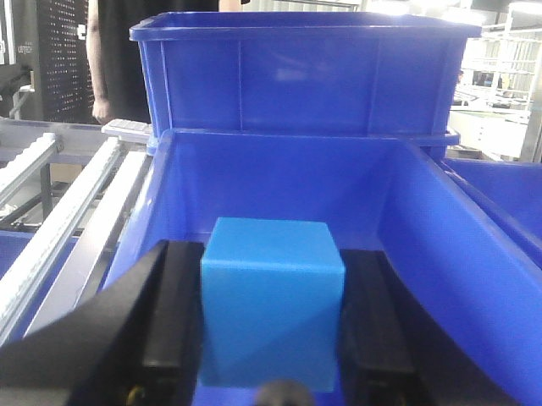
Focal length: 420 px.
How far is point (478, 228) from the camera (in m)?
0.41
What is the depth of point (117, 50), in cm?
126.6
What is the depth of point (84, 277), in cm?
52.7
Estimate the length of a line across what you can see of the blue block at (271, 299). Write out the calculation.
Real size ≈ 4.7 cm
Edge pixels: (267, 380), (275, 220)
Apparent size = √((275 − 267)² + (380 − 220)²) = 160 px
